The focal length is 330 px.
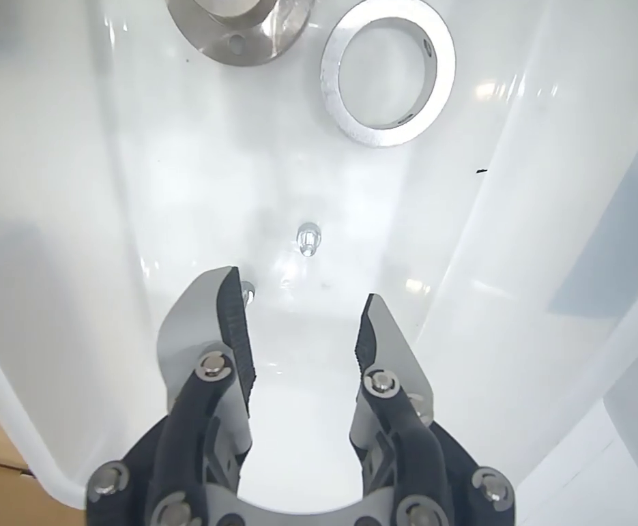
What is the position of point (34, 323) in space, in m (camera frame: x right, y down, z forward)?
(-0.161, 0.033, 0.167)

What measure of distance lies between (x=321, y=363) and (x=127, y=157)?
16.5 centimetres

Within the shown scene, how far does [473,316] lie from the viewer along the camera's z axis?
0.20m

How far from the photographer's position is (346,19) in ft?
0.41

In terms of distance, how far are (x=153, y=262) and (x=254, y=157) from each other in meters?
0.09

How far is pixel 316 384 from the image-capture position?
229 millimetres

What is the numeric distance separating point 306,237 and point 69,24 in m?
0.14

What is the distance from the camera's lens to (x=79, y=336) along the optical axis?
0.675 ft

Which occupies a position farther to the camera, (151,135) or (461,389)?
(461,389)

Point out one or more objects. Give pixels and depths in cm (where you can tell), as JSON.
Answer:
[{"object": "small screw", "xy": [307, 241], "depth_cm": 17.6}, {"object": "white worktop", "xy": [78, 178], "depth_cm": 16.1}, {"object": "ring", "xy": [388, 69]}]

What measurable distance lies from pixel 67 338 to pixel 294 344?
150 mm

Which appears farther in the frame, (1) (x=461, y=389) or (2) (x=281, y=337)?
(1) (x=461, y=389)

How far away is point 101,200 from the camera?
0.17 m

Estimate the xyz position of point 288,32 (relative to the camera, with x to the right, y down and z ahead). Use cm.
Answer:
(-1.2, -8.7, 13.0)

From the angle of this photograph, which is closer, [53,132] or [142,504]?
[142,504]

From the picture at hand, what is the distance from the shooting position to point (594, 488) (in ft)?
5.14

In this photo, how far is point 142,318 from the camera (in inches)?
7.96

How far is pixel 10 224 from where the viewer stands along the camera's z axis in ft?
0.55
